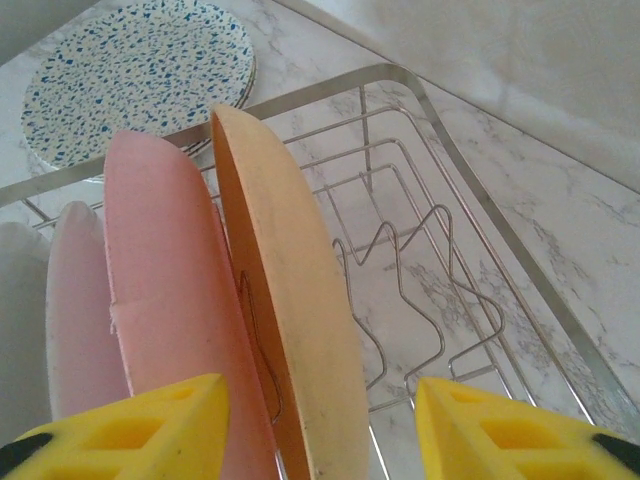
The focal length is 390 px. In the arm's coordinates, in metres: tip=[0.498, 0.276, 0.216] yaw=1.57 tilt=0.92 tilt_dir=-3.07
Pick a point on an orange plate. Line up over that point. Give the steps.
Orange plate: at (289, 300)
Going straight down, the gripper lands at: (326, 400)
Offset right in the image ≈ -0.008 m
Offset up in the image ≈ 0.023 m
Image right, in the arm's axes = (cos(yaw), sin(yaw)) = (cos(1.57), sin(1.57)) = (0.001, 1.000)
Image up, in the arm's axes = (-sin(yaw), cos(yaw)) = (-1.000, 0.001)
Move = offset right × image right + offset up × image up = -0.008 × (0.001, 1.000) + 0.023 × (-1.000, 0.001) = (-0.023, -0.008) m
New position = tip + move = (0.498, 0.276) + (-0.023, -0.008) = (0.475, 0.268) m
Distance to move = √((-0.023)² + (-0.008)²) = 0.024 m
Lined up already (within 0.02 m)? 0.024 ≥ 0.02, so no
